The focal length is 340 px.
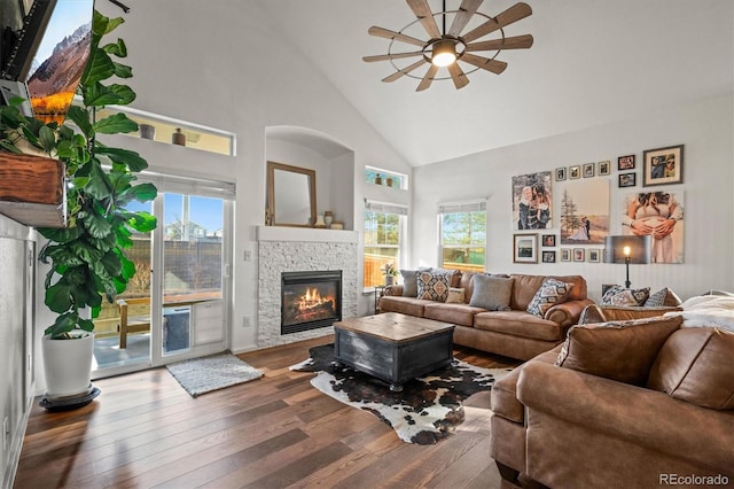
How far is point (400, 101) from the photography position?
521cm

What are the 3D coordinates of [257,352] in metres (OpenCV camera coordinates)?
(-1.33, 1.32, 4.17)

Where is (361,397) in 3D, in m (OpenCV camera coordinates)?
(-0.04, 1.30, 2.91)

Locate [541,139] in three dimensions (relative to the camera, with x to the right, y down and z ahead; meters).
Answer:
(2.54, -1.52, 4.97)

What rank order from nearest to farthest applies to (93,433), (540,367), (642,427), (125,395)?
(642,427)
(540,367)
(93,433)
(125,395)

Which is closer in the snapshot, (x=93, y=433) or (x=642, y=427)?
(x=642, y=427)

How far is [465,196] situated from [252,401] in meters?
4.52

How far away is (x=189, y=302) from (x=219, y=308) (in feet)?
1.16

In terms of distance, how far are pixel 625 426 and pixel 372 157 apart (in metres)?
5.11

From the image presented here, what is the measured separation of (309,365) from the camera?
146 inches

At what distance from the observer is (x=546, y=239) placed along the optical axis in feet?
16.1

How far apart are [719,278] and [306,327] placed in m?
4.88

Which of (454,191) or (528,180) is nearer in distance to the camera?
(528,180)

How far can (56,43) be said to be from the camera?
49.7 inches

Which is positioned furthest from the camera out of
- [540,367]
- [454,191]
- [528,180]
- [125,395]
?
[454,191]

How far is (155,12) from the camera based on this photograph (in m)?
3.62

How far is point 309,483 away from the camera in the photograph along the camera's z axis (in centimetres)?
186

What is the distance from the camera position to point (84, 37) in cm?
142

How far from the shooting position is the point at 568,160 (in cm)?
473

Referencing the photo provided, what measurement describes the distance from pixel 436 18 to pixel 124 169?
3.42 metres

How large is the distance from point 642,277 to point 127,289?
5.85 meters

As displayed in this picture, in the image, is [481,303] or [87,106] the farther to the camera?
[481,303]

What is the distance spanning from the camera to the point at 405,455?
6.98 ft
